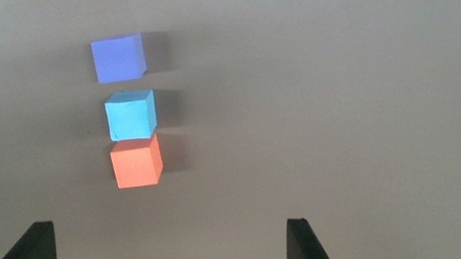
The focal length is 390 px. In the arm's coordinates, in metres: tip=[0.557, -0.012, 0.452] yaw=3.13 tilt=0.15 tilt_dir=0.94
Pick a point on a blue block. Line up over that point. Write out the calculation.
Blue block: at (119, 56)
Spot straight below the gripper: (212, 51)
Gap right in the image ≈ -0.129 m
Gap up in the image ≈ 0.004 m
Image right, in the arm's axes = (cos(yaw), sin(yaw)) = (cos(3.13), sin(3.13)) = (-1.000, 0.012)
Image up, in the arm's axes = (-sin(yaw), cos(yaw)) = (-0.012, -1.000)
Move = gap right × image right + gap up × image up = -0.129 × (-1.000, 0.012) + 0.004 × (-0.012, -1.000) = (0.129, -0.006) m
Goal = tip + move = (0.557, -0.012) + (0.129, -0.006) = (0.686, -0.018) m
Length of the move = √(0.129² + (-0.006)²) = 0.129 m
Already lined up (within 0.02 m)? 0.129 ≥ 0.02, so no
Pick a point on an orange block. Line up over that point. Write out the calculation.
Orange block: at (137, 162)
Spot straight below the gripper: (212, 51)
Gap right in the image ≈ -0.113 m
Gap up in the image ≈ -0.160 m
Image right, in the arm's axes = (cos(yaw), sin(yaw)) = (cos(3.13), sin(3.13)) = (-1.000, 0.012)
Image up, in the arm's axes = (-sin(yaw), cos(yaw)) = (-0.012, -1.000)
Move = gap right × image right + gap up × image up = -0.113 × (-1.000, 0.012) + (-0.160) × (-0.012, -1.000) = (0.115, 0.159) m
Goal = tip + move = (0.557, -0.012) + (0.115, 0.159) = (0.672, 0.147) m
Length of the move = √(0.115² + 0.159²) = 0.196 m
Already lined up (within 0.02 m)? 0.196 ≥ 0.02, so no
